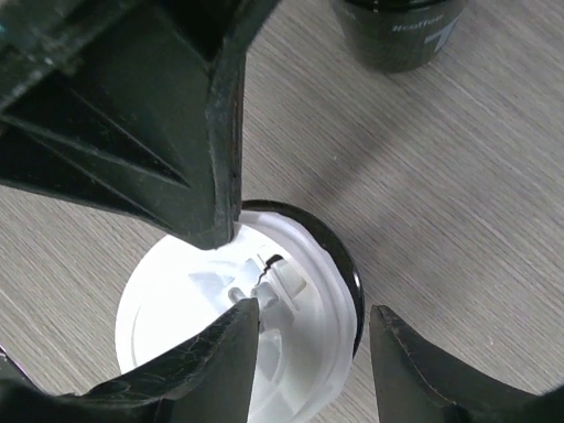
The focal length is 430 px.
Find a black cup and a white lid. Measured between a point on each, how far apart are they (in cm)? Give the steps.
Black cup: at (392, 35), depth ~ 19.8 cm
White lid: at (182, 285), depth ~ 16.5 cm
Gap across the image ~ 14.3 cm
Depth gap = 19.8 - 16.5 = 3.3 cm
Straight-line distance = sqrt(gap across the image**2 + depth gap**2) = sqrt(14.3**2 + 3.3**2) = 14.7 cm
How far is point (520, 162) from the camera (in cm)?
25.3
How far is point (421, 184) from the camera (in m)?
0.261
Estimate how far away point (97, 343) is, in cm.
28.8
